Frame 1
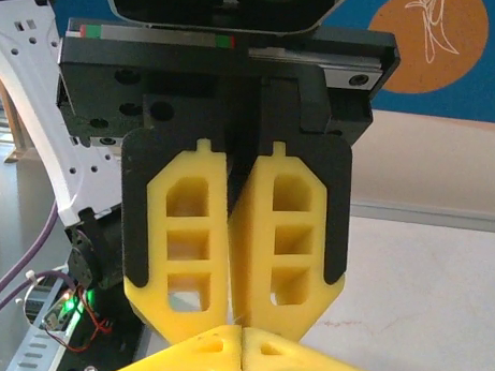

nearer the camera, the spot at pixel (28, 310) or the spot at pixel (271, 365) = spot at pixel (271, 365)
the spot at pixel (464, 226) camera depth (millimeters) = 668
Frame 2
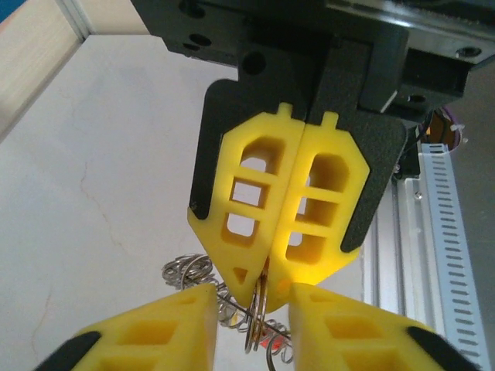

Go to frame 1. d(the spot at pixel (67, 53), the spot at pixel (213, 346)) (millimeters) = 81
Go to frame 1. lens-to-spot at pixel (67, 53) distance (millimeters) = 108
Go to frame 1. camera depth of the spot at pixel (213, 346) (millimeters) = 81
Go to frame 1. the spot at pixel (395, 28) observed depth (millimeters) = 576
